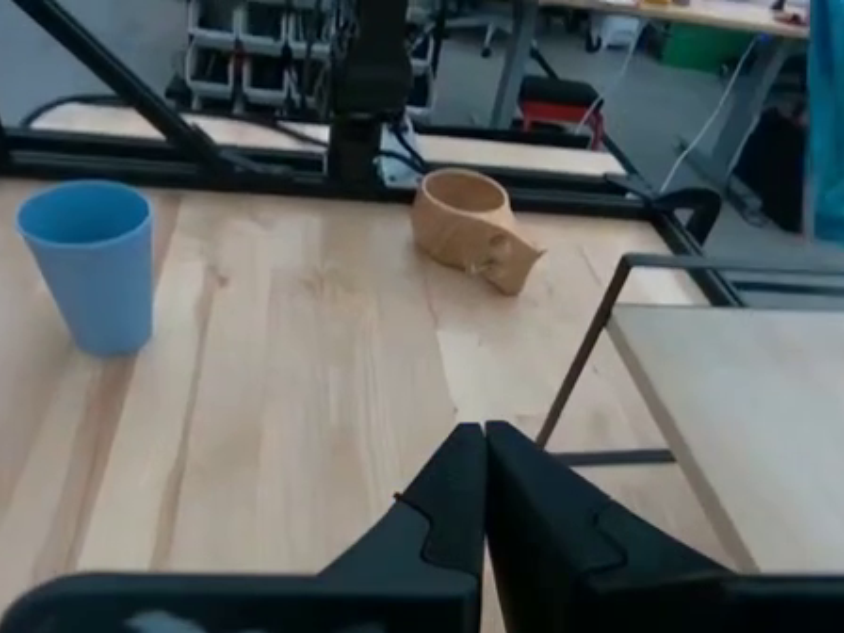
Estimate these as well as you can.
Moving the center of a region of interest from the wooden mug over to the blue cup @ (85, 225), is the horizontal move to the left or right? left
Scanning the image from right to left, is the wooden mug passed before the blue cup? yes
